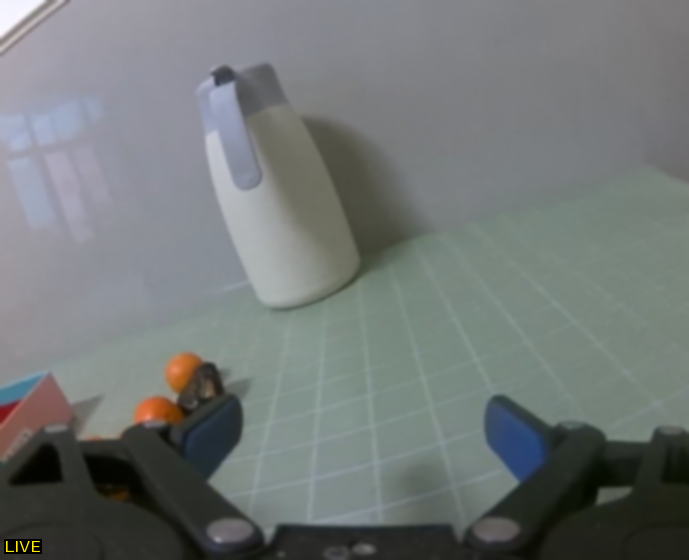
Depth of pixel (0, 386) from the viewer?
roughly 65 centimeters
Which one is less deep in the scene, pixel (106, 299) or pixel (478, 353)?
pixel (478, 353)
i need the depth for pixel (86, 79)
roughly 53 centimeters
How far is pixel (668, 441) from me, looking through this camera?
roughly 7 centimeters
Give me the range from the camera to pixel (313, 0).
roughly 50 centimeters
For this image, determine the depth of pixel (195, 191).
roughly 58 centimeters
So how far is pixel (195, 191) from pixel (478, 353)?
roughly 45 centimeters
